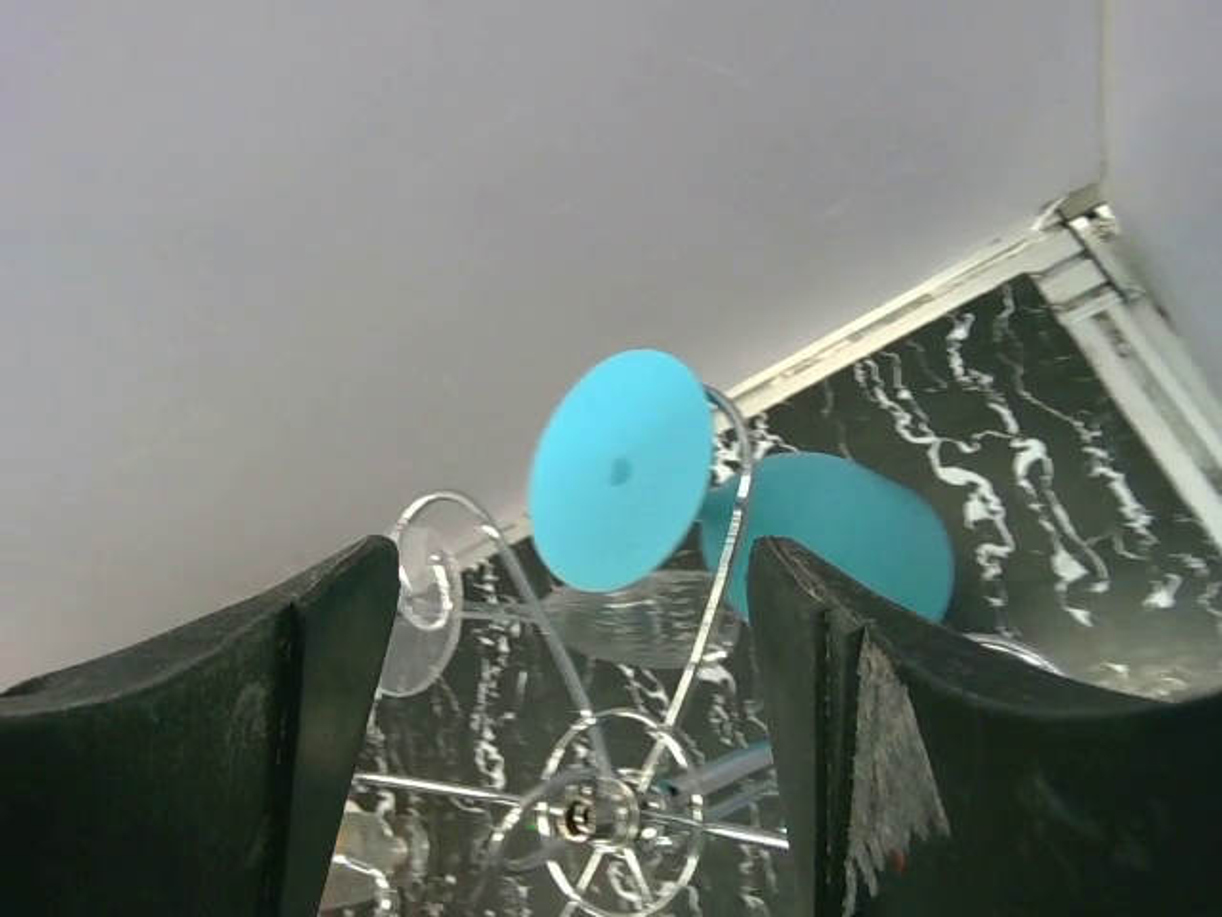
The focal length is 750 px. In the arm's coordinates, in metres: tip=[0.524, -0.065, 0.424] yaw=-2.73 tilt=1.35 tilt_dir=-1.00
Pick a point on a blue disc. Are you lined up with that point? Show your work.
Blue disc: pixel (621, 467)
Going straight down, the gripper lands at: (962, 709)
Offset right in the image ≈ -0.026 m
Offset up in the image ≈ 0.046 m
Image right, in the arm's axes = (cos(yaw), sin(yaw)) = (cos(-2.73), sin(-2.73)) = (-0.916, -0.400)
Image up, in the arm's axes = (-sin(yaw), cos(yaw)) = (0.400, -0.916)
Move = offset right × image right + offset up × image up = -0.026 × (-0.916, -0.400) + 0.046 × (0.400, -0.916) = (0.042, -0.032) m
Target = tip + move = (0.524, -0.065) + (0.042, -0.032) = (0.566, -0.097) m
Length of the move = √(0.042² + (-0.032)²) = 0.053 m
Lined up (within 0.02 m)? 0.053 ≥ 0.02, so no
